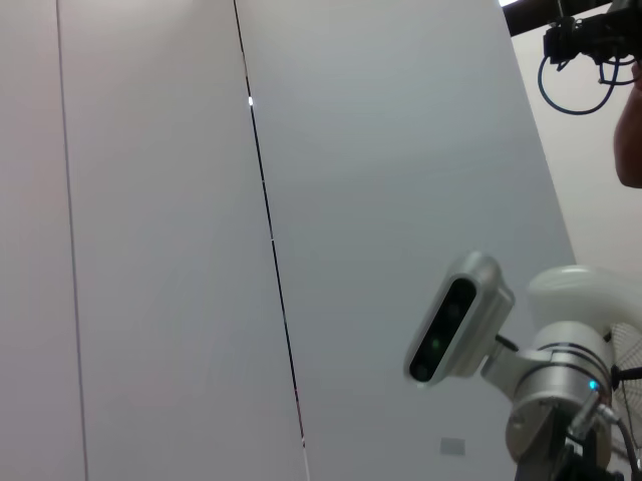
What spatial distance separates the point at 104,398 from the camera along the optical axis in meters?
0.536

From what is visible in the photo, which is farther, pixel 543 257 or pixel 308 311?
pixel 308 311

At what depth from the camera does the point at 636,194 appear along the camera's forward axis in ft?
7.990

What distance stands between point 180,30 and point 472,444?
681 mm

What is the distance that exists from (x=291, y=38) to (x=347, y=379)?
0.558 metres

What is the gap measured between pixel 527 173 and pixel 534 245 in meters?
0.098

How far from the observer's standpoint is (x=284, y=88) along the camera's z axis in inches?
39.27

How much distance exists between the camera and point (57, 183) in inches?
21.68

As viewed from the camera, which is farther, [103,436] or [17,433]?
[103,436]

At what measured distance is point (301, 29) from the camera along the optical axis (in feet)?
3.316

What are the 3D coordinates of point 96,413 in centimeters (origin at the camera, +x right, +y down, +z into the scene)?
(-18.4, 14.5, 52.2)

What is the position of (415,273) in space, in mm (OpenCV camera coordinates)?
(142, 42, 854)

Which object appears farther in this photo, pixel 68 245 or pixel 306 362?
pixel 306 362

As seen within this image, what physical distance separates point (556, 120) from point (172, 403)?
2352mm

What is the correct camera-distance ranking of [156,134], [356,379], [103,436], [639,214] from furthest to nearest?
[639,214], [356,379], [156,134], [103,436]

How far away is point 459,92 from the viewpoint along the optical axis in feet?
2.904

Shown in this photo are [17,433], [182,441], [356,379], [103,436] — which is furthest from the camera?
[356,379]

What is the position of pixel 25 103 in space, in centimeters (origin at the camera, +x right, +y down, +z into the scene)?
(-25.2, -12.2, 53.9)

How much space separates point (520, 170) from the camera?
2.725 feet

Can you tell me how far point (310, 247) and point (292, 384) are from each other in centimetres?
20.4

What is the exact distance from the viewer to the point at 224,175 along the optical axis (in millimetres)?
858

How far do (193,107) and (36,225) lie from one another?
364 mm

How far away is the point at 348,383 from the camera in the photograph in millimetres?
859
